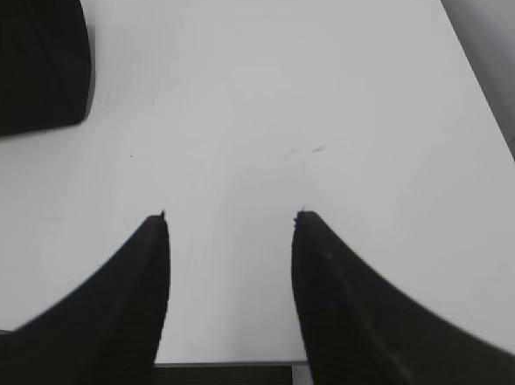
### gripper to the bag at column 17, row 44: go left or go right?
Left

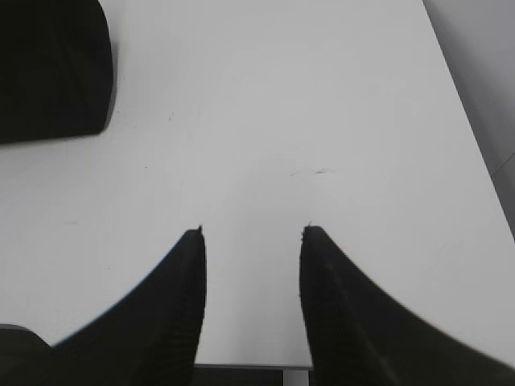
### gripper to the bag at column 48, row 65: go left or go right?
Left

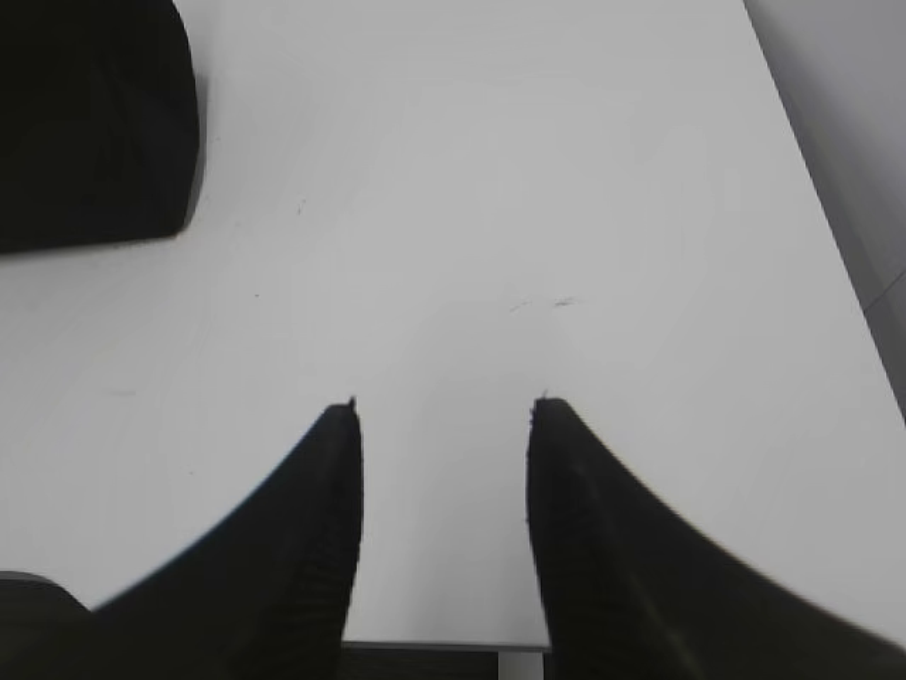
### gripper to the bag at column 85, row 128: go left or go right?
Left

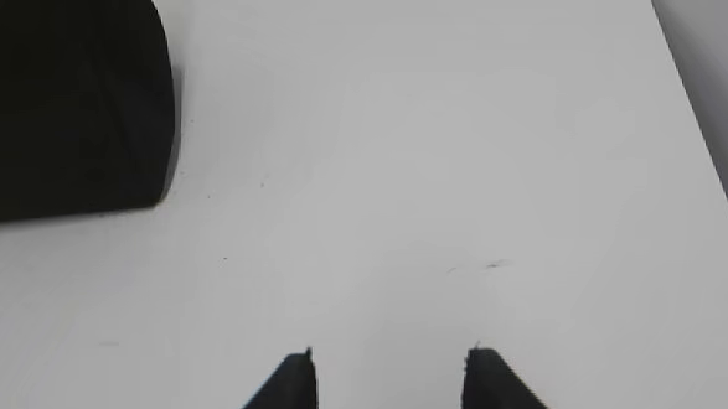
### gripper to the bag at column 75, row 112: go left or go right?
Left

